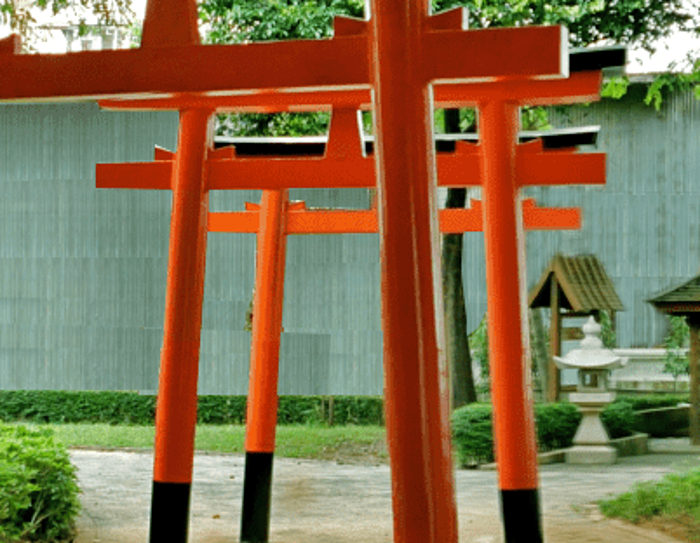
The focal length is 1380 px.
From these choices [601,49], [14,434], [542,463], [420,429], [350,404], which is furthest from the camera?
[350,404]

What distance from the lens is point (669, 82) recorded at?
19970 millimetres

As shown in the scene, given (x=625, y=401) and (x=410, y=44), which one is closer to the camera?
(x=410, y=44)

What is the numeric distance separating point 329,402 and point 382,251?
660 inches

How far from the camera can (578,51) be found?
25.6ft

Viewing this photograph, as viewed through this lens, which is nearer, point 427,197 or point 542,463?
point 427,197

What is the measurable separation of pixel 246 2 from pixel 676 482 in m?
9.37

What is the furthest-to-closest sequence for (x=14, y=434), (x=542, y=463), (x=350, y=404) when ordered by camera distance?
(x=350, y=404), (x=542, y=463), (x=14, y=434)

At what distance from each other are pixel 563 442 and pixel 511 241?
417 inches

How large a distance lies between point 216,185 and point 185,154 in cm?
50

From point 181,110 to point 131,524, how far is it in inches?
175

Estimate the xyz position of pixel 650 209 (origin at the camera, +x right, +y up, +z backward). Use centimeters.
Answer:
(484, 99, -2226)

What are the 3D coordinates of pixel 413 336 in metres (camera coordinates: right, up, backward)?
(0.24, -0.25, -5.25)

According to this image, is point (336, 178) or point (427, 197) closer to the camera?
point (427, 197)

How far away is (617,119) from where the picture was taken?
72.9 ft

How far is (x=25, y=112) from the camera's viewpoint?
2303 cm

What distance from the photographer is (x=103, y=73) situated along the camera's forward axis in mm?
5715

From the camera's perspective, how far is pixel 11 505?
9351 mm

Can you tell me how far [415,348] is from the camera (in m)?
5.24

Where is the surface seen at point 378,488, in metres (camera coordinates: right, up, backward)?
(0.29, -2.20, -13.98)

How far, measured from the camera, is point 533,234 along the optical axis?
72.9 feet

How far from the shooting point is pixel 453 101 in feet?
27.5

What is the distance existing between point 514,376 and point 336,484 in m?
6.67
